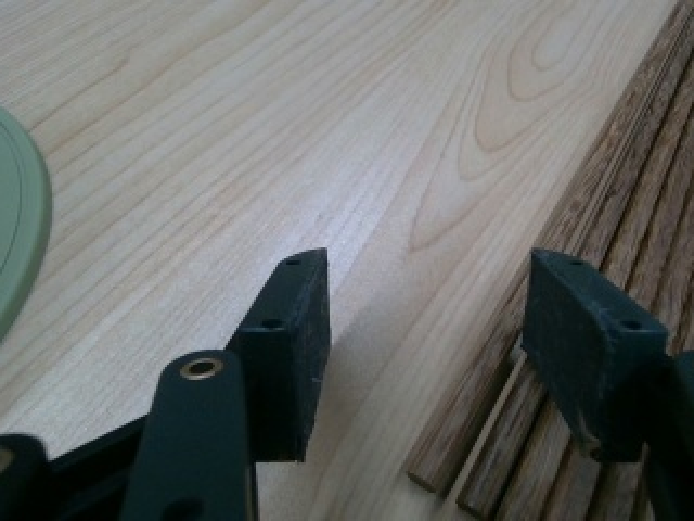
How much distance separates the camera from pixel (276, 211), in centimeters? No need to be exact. 14 cm
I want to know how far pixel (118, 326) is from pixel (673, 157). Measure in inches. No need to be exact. 7 in
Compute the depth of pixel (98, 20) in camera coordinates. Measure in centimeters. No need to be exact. 19 cm
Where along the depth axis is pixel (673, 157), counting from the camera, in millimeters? 144 mm
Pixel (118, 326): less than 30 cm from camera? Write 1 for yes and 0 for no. 1
